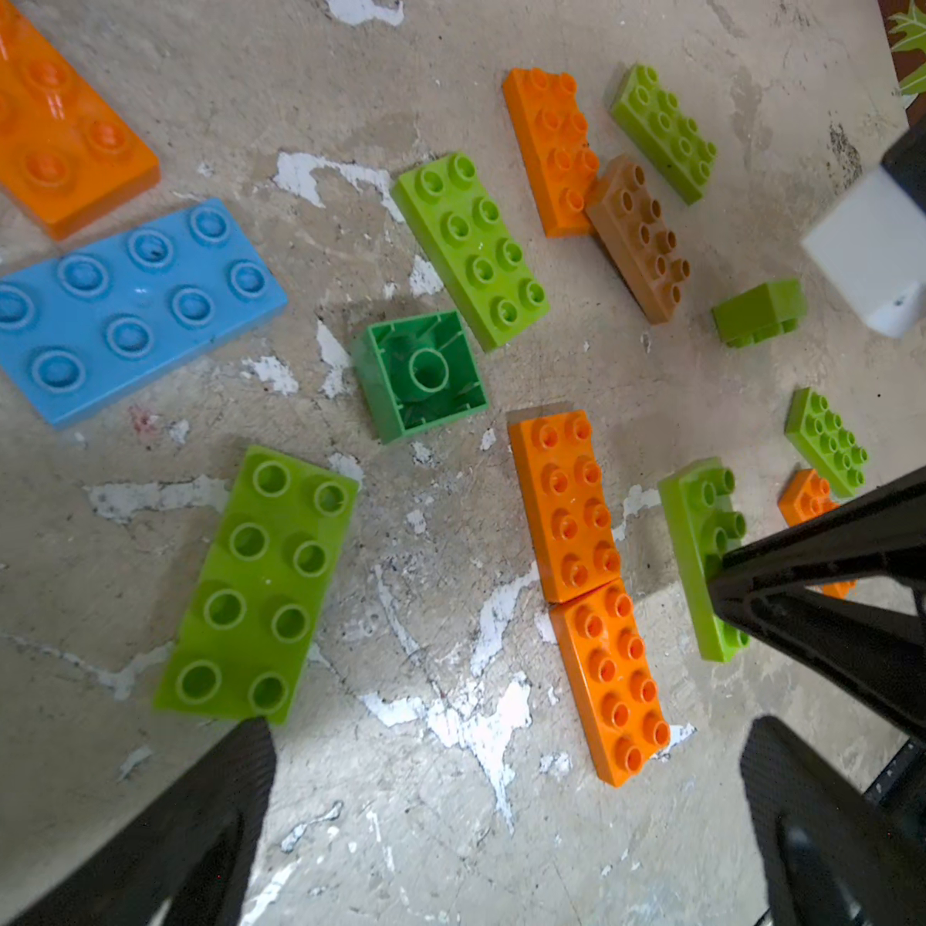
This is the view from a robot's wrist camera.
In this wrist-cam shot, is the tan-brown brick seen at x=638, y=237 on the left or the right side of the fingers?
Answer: right
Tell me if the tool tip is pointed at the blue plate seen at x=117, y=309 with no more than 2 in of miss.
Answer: no
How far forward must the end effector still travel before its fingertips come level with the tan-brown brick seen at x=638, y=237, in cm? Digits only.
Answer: 17
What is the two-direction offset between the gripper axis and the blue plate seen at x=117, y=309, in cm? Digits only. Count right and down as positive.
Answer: -10, -6
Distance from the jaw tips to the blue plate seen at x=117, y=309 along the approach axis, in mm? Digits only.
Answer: 67
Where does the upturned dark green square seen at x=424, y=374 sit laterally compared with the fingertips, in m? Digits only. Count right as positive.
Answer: -0.03
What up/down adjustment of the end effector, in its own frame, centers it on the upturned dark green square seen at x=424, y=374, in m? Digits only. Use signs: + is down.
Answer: -0.04
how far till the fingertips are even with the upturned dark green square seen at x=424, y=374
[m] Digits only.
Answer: 0.10
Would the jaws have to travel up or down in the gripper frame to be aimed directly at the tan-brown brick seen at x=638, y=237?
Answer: up
